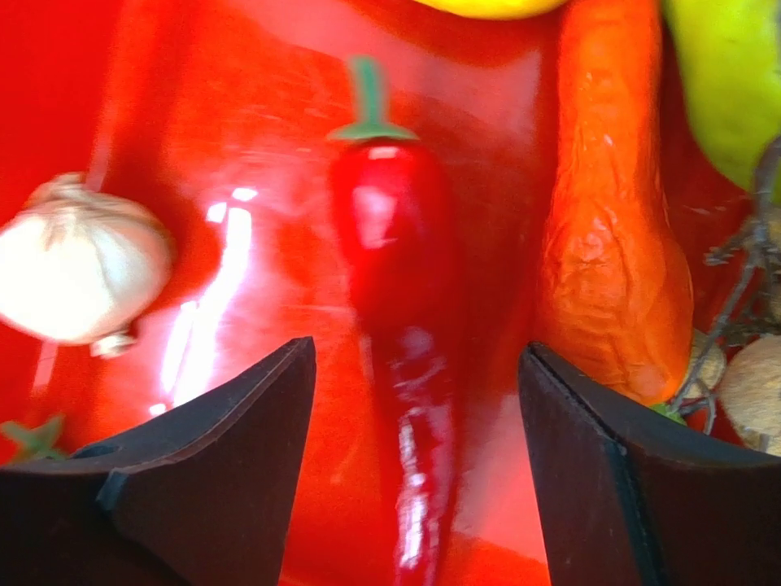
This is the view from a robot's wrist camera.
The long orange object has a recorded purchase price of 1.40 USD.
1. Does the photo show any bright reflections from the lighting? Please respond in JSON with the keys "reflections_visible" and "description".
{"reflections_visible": true, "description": "Bright white glare is visible on the shiny surface beneath the items."}
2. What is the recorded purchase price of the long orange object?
The recorded purchase price of the long orange object is 1.40 USD.
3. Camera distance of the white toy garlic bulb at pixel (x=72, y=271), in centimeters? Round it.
13 centimeters.
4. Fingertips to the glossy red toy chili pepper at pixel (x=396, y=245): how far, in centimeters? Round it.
3 centimeters.
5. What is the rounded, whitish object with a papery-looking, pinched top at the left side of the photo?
It appears to be a bulb of garlic.
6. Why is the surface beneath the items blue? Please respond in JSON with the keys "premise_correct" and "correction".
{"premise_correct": false, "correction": "The surface beneath the items is red, not blue."}
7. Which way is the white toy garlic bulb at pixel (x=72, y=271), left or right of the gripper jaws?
Left.
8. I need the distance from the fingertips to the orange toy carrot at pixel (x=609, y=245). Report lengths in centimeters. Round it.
6 centimeters.
